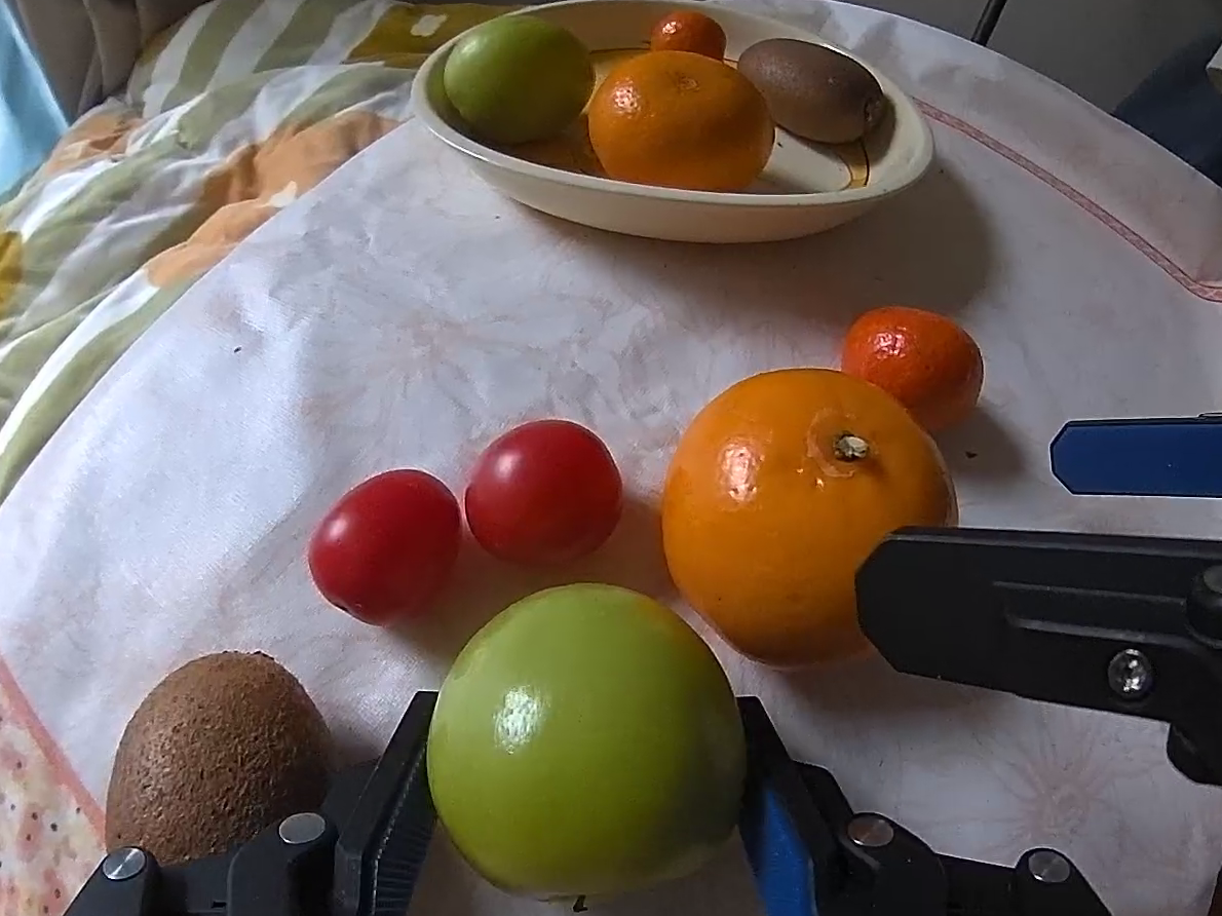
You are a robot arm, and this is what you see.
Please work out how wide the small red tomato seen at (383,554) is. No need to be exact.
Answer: around 29mm
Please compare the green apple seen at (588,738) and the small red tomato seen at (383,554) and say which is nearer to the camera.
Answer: the green apple
